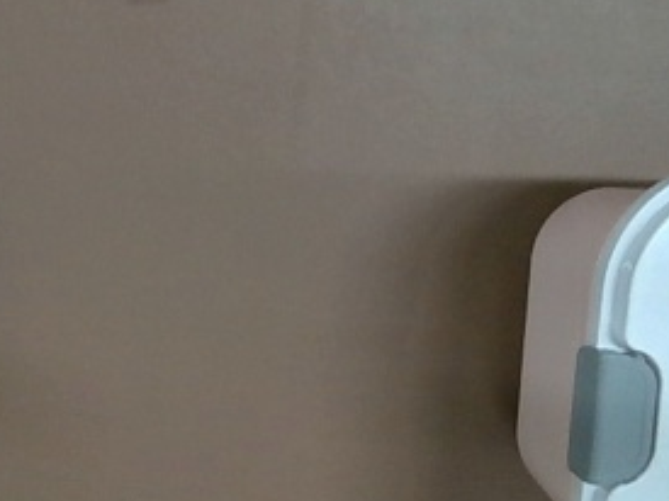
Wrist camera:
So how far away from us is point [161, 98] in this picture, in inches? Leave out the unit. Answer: 21.3
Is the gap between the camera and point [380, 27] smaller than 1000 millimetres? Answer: yes
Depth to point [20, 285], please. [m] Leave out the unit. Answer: 0.539
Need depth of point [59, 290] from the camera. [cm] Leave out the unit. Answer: 54.4
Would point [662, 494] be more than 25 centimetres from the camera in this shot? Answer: yes
